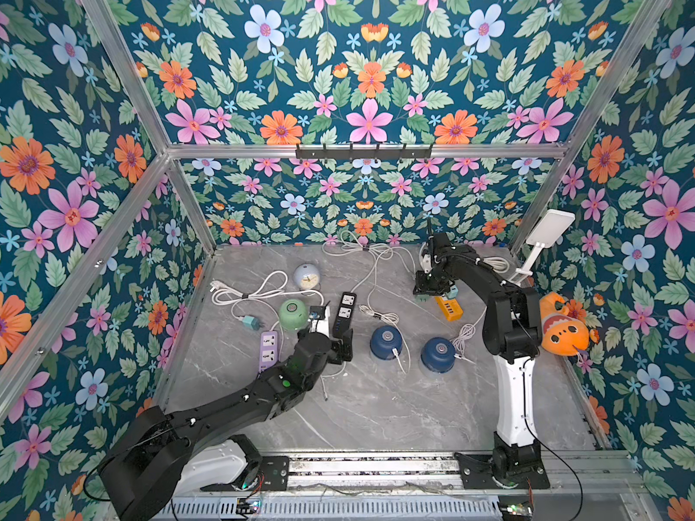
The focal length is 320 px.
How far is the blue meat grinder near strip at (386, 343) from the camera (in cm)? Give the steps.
Edge pixels: (370, 343), (402, 343)
Real size ≈ 8.7 cm
Size in the image = 402 - 370 = 32 px
Depth = focal length × real size / size in the image = 320 × 8.7 / 32 = 87.0 cm
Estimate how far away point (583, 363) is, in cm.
92.4
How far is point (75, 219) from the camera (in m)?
0.665
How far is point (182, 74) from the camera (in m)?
0.800
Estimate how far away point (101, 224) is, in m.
0.736
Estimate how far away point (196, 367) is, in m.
0.926
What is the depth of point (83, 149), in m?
0.683
